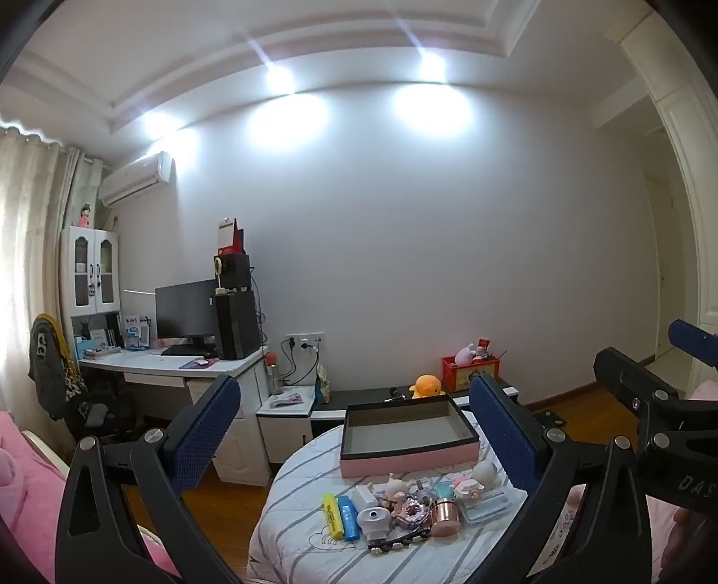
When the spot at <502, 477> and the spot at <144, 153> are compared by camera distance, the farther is the spot at <144, 153>.
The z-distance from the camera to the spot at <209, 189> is 1.7 metres.
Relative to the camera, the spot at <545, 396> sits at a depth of 1.7 metres.
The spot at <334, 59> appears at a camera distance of 1.3 metres.
